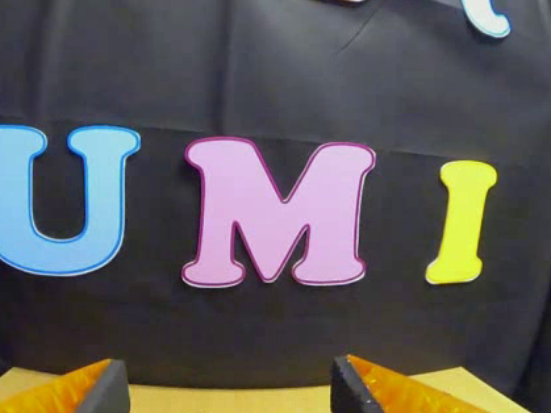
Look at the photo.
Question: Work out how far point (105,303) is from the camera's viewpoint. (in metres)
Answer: 0.734 meters.

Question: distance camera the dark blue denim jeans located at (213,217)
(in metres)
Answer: I can't find the dark blue denim jeans in this picture.

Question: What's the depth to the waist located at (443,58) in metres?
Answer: I can't spot any waist.

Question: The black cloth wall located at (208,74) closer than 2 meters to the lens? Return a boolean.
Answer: True

